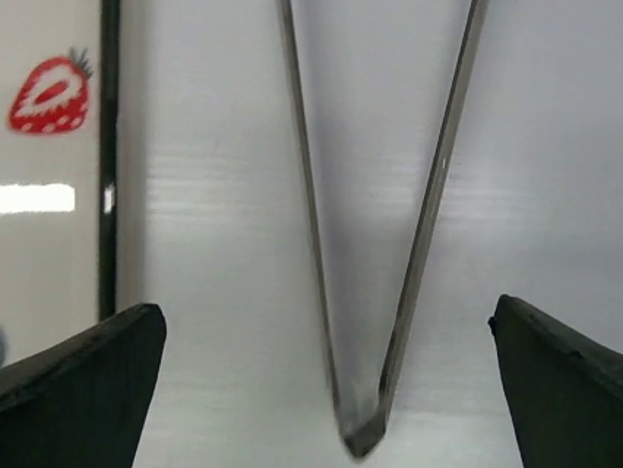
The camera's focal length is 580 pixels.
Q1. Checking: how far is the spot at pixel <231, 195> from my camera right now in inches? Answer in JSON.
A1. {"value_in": 9.8}

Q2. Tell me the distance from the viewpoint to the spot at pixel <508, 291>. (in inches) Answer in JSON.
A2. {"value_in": 9.6}

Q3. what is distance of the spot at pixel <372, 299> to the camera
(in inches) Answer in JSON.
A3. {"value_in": 9.8}

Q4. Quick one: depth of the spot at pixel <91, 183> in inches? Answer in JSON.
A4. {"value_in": 9.7}

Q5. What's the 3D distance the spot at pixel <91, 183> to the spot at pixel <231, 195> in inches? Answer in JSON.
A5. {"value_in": 2.3}

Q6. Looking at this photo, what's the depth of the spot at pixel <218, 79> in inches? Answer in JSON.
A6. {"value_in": 9.7}

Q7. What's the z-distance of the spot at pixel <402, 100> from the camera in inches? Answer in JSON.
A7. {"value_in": 9.5}

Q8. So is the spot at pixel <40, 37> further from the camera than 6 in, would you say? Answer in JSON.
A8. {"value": true}

